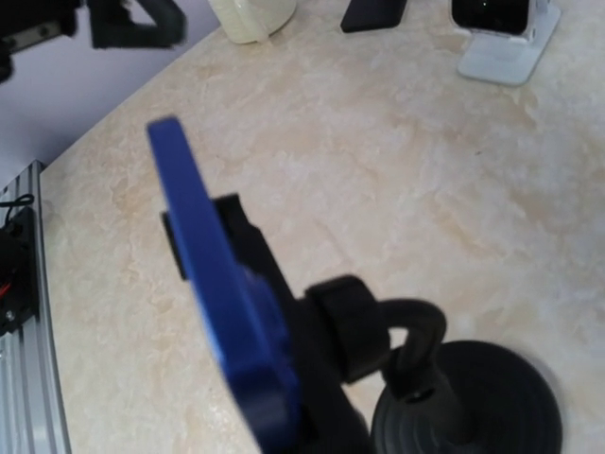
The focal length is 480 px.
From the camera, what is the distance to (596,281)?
0.905 feet

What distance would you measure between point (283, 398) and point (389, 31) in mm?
497

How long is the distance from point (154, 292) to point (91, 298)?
9.1cm

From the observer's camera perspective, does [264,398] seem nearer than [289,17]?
Yes

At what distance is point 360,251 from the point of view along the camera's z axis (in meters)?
0.37

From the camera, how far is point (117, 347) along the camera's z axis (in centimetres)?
42.5

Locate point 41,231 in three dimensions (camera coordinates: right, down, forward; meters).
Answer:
(-0.341, 0.005, 0.596)

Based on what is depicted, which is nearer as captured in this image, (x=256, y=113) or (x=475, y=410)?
(x=475, y=410)

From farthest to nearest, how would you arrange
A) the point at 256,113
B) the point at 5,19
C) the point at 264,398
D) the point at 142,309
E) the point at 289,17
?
the point at 289,17, the point at 256,113, the point at 142,309, the point at 5,19, the point at 264,398

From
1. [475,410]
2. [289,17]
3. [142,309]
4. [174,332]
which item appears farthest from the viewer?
[289,17]

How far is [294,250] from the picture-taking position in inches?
15.55

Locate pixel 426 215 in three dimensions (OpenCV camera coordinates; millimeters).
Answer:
(97, -9, 358)

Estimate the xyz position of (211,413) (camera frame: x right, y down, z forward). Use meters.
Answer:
(-0.065, 0.140, 0.347)

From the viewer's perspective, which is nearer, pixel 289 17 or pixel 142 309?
pixel 142 309

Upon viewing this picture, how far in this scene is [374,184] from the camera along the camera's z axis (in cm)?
39.5

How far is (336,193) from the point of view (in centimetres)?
40.7

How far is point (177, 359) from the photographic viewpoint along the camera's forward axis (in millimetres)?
388

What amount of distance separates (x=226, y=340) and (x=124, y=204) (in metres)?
0.51

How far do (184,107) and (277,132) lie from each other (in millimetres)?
172

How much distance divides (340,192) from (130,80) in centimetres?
47.4

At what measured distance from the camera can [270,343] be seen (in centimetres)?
6.8

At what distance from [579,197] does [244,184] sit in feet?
0.96

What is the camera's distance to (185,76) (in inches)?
24.94
